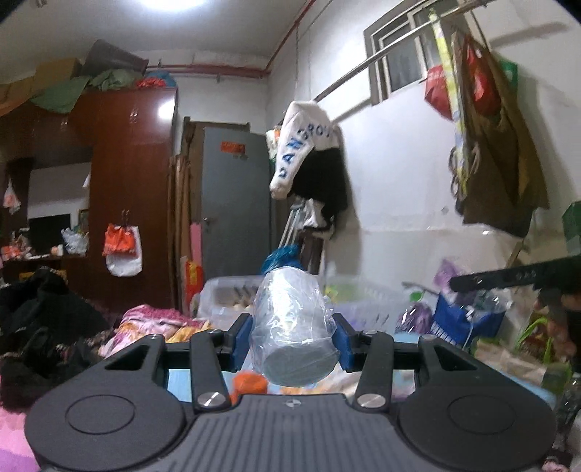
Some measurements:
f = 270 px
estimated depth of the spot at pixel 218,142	2639 mm
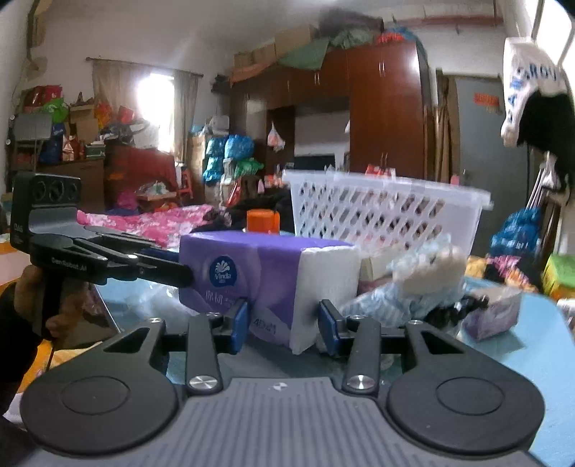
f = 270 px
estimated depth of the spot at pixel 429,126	2166 mm
